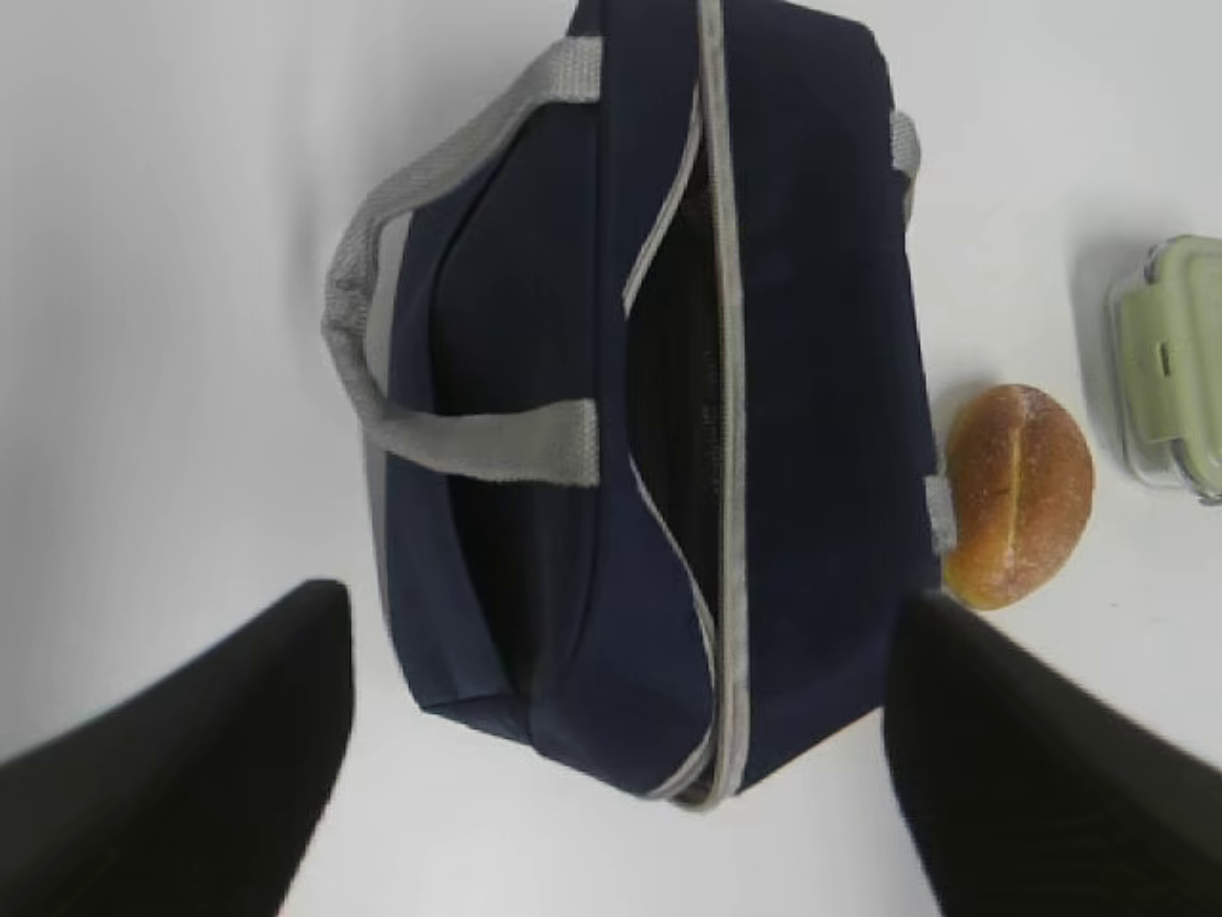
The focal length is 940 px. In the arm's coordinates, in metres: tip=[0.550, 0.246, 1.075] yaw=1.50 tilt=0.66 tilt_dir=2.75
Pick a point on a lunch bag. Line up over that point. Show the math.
Lunch bag: at (669, 383)
Going straight down, the gripper lands at: (469, 669)
Gap right in the picture ≈ 0.045 m
Gap up in the picture ≈ 0.080 m
Picture right, in the arm's axes = (cos(yaw), sin(yaw)) = (cos(1.50), sin(1.50)) = (0.071, 0.997)
Picture up, in the arm's axes = (-sin(yaw), cos(yaw)) = (-0.997, 0.071)
Move = gap right · picture right + gap up · picture up = 0.045 · (0.071, 0.997) + 0.080 · (-0.997, 0.071) = (-0.077, 0.051) m
Goal = tip + move = (0.550, 0.246) + (-0.077, 0.051) = (0.473, 0.297) m
Length of the move = √((-0.077)² + 0.051²) = 0.092 m
Already lined up (within 0.02 m)? 0.092 ≥ 0.02, so no
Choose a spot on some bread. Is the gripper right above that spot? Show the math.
Bread: at (1016, 493)
Going straight down, the gripper lands at: (469, 669)
Gap right in the picture ≈ 0.254 m
Gap up in the picture ≈ 0.082 m
Picture right, in the arm's axes = (cos(yaw), sin(yaw)) = (cos(1.50), sin(1.50)) = (0.071, 0.997)
Picture up, in the arm's axes = (-sin(yaw), cos(yaw)) = (-0.997, 0.071)
Move = gap right · picture right + gap up · picture up = 0.254 · (0.071, 0.997) + 0.082 · (-0.997, 0.071) = (-0.064, 0.259) m
Goal = tip + move = (0.550, 0.246) + (-0.064, 0.259) = (0.486, 0.505) m
Length of the move = √((-0.064)² + 0.259²) = 0.267 m
Lined up (within 0.02 m)? 0.267 ≥ 0.02, so no
